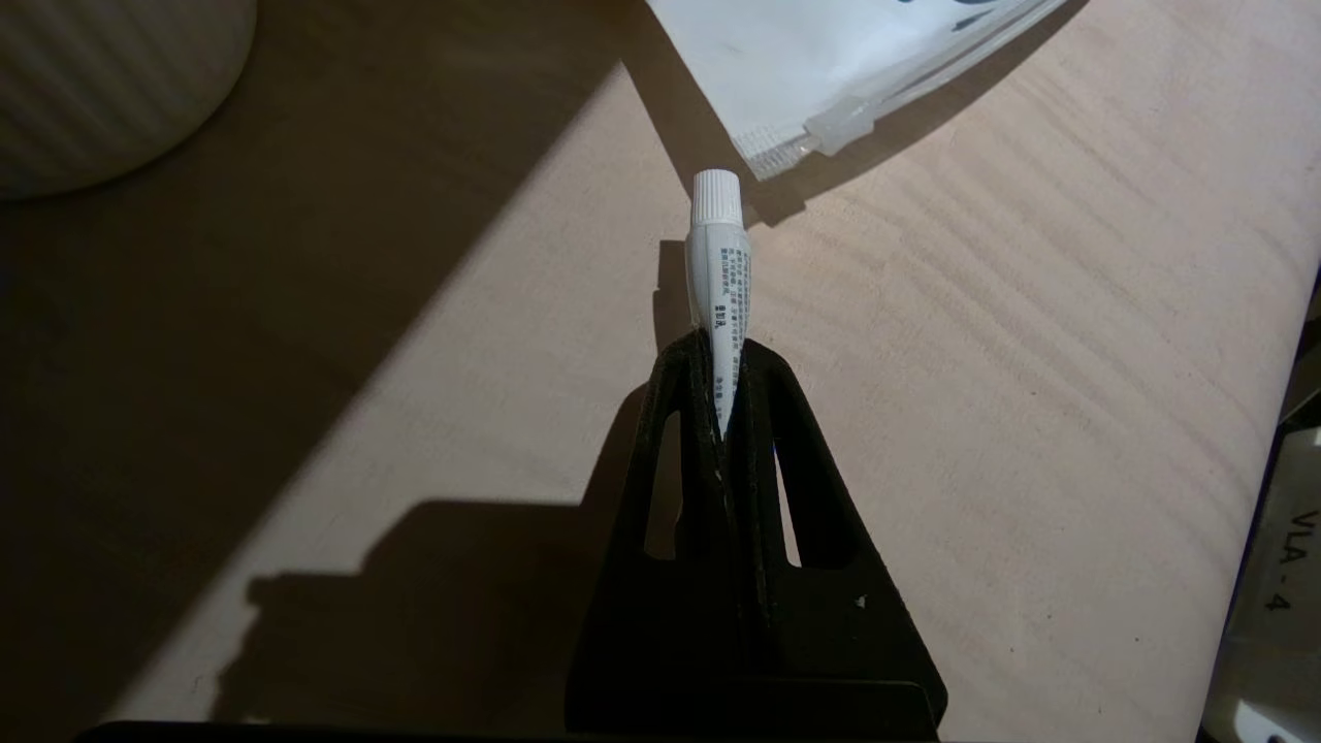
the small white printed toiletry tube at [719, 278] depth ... 4.8 inches.
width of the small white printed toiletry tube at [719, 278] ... 0.4 inches.
